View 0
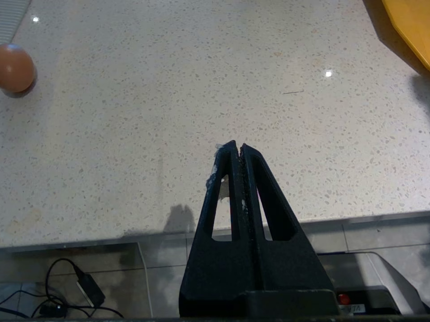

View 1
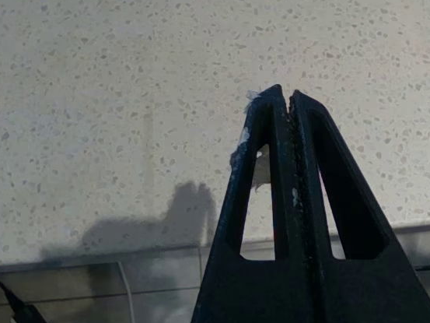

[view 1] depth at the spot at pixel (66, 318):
1128 mm
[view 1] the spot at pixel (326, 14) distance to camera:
315 mm
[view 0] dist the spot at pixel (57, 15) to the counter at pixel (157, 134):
240 mm
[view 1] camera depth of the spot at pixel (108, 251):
288 mm
